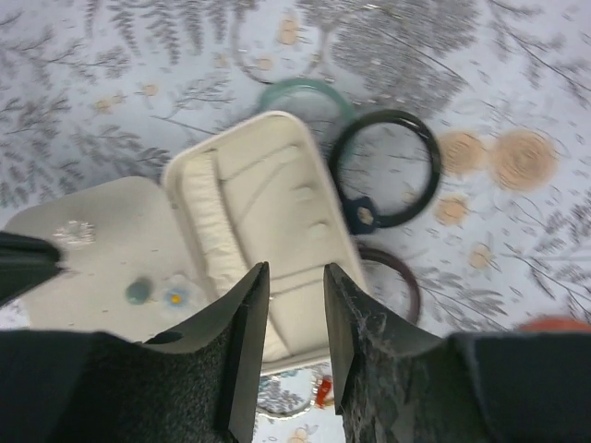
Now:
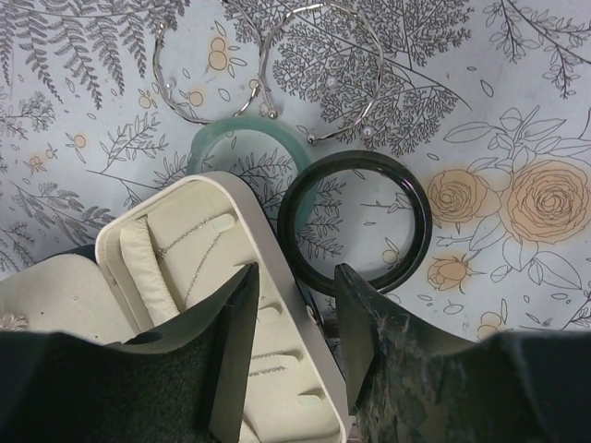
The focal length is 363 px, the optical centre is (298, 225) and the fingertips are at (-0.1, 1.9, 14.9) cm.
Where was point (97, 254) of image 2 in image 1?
[164, 180]
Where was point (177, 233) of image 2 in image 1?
[241, 165]
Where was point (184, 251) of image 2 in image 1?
[245, 181]
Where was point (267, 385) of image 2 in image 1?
[304, 298]
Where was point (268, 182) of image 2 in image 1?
[317, 134]
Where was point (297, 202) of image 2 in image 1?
[342, 150]
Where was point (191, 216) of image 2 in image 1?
[258, 150]
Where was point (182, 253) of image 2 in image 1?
[243, 182]
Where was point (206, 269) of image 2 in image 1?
[264, 196]
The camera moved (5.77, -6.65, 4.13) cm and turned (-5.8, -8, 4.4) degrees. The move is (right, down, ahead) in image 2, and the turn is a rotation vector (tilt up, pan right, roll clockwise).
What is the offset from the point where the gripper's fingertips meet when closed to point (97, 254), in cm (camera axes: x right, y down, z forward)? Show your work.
In image 1: (164, 180)
Lens distortion: small
With the camera's turn undone = (164, 180) rotated by (5.8, 8, -4.4) degrees = (213, 153)
Parallax in x = 213 - 97 = 116 px
Pixels from centre = 213 - 298 = -85 px
Depth = (focal length * move right - pixels from centre * move ahead) / parallax = (363 * 5.77 - (-85) * 4.13) / 116 = (2094.51 - (-351.05)) / 116 = 2445.56 / 116 = 21.1 cm
Right of the camera: about -11.9 cm
Down from the camera: about 1.7 cm
Offset = (right, down, depth) - fingertips = (-11.9, 1.7, 21.1) - (-0.1, 1.9, 14.9) = (-11.8, -0.2, 6.2) cm
Between the fingers? no
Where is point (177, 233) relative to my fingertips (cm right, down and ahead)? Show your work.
In image 1: (241, 165)
Lens distortion: small
With the camera's turn undone = (241, 165) rotated by (5.8, 8, -4.4) degrees = (286, 130)
Parallax in x = 286 - 177 = 109 px
Pixels from centre = 286 - 298 = -12 px
Depth = (focal length * move right - pixels from centre * move ahead) / parallax = (363 * 5.77 - (-12) * 4.13) / 109 = (2094.51 - (-49.56)) / 109 = 2144.07 / 109 = 19.7 cm
Right of the camera = (x - centre x) * depth / focal length = (177 - 298) * 19.7 / 363 = -6.6 cm
Down from the camera = (y - centre y) * depth / focal length = (233 - 225) * 19.7 / 363 = 0.4 cm
Offset = (right, down, depth) - fingertips = (-6.6, 0.4, 19.7) - (-0.1, 1.9, 14.9) = (-6.5, -1.5, 4.8) cm
Between the fingers? no
